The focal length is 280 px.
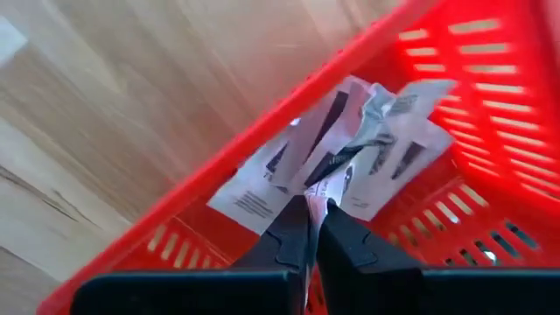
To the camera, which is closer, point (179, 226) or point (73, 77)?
point (73, 77)

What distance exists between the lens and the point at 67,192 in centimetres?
13.0

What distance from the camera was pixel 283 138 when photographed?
11.9cm

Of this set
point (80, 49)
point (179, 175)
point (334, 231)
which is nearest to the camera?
point (334, 231)

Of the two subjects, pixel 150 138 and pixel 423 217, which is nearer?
pixel 150 138

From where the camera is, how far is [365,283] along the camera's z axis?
2.09 inches

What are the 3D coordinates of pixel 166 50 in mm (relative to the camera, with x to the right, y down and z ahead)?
(-45, -41, 108)

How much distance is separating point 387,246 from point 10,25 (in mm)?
142

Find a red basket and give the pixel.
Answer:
(490,97)

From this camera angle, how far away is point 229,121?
0.404 ft

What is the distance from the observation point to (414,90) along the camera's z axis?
0.371 ft

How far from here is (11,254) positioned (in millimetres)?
142

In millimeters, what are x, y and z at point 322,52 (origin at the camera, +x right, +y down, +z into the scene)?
(16, -43, 114)

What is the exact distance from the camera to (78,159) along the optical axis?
0.406 ft

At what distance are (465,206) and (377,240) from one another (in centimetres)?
9.4

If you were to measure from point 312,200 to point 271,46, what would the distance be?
0.203ft

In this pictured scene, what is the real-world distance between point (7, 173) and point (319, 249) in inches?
5.45

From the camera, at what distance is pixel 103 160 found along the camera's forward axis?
0.411ft
